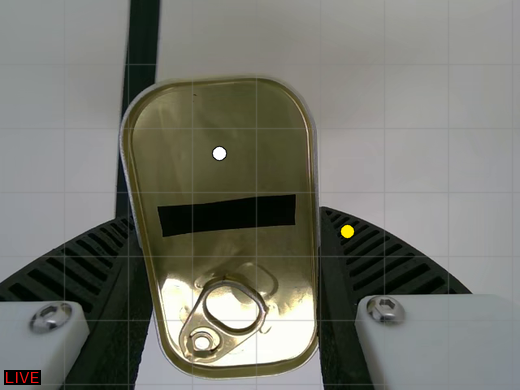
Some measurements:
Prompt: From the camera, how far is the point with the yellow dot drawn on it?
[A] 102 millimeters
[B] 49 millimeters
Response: [A]

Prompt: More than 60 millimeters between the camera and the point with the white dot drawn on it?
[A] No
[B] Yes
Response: [B]

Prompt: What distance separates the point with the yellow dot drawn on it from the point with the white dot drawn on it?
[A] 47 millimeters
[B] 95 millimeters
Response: [A]

